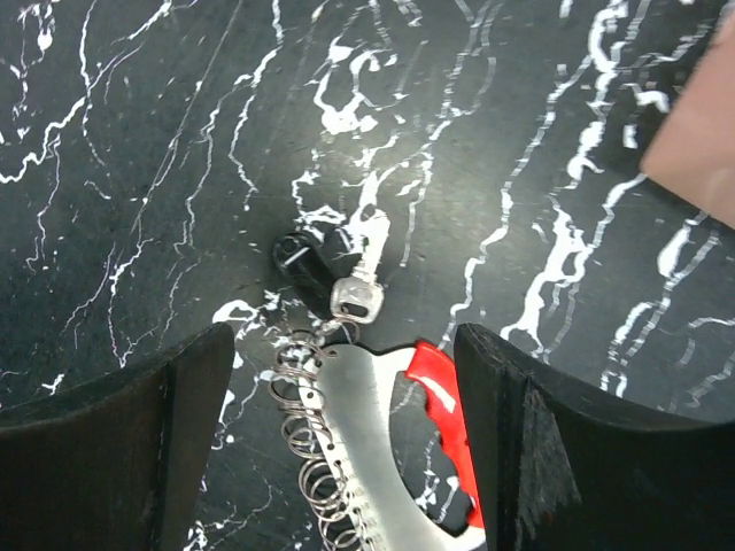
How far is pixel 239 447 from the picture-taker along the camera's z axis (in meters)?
0.24

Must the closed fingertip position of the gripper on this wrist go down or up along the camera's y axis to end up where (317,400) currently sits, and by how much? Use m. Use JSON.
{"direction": "down", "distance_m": 0.045}

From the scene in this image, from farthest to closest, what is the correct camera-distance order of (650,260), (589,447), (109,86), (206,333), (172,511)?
(650,260) → (109,86) → (206,333) → (172,511) → (589,447)

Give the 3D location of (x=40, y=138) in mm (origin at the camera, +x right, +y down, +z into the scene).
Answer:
(-151, -65, 206)

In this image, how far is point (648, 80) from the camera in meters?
0.22

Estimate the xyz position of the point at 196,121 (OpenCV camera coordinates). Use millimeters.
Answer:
(-79, -74, 208)

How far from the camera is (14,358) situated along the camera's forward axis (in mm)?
222

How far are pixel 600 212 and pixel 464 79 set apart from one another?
0.310 feet

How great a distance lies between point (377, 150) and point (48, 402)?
0.17m

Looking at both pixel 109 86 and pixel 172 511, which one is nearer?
pixel 172 511

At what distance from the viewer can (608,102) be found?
0.711 feet

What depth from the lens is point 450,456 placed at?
0.790 ft

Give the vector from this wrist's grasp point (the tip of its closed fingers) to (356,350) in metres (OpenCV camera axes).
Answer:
(0.002, 0.019, 0.080)

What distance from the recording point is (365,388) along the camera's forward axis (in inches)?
9.16

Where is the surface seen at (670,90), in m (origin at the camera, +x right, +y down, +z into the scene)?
(0.147, -0.092, 0.217)

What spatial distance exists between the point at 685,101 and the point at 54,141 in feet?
0.97

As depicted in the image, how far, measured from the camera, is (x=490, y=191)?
0.725 ft

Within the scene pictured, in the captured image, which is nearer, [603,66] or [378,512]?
[603,66]

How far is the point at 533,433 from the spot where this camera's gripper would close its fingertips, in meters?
0.08

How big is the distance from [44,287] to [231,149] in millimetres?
113

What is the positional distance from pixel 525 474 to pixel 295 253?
0.511 ft

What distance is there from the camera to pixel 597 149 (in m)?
0.22

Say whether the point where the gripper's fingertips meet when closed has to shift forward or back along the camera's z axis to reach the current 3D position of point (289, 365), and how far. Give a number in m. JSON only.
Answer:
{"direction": "forward", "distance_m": 0.081}

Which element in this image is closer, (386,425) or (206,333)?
(206,333)

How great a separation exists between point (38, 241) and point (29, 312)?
1.41 inches

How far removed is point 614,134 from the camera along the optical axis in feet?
0.72

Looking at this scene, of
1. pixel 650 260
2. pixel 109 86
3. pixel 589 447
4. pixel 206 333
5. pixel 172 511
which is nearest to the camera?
pixel 589 447
